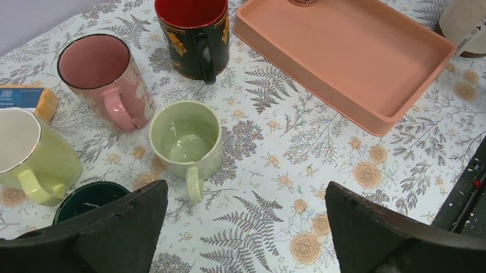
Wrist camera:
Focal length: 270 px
Please find the distance between the light green mug located at (31, 163) and the gripper's fingertips. Measure in centimeters. Answer in JSON. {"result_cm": 27}
Give me the fingertip distance to the handle located at (201, 39). Measure in centimeters. Answer in JSON. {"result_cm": 29}
Would the hand remain short of the light green cup located at (185, 129) following a 40 centimetres forward move along its axis? Answer in JSON. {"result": false}
how far is the hand from the pink mug located at (98, 71) at the finger tips
Measure in centimeters. Answer in JSON. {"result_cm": 32}
What lateral offset do the fingertips have to make up to be aligned with the light green cup located at (185, 129)? Measure in centimeters. Answer in JSON. Use signs: + is right. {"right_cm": -9}
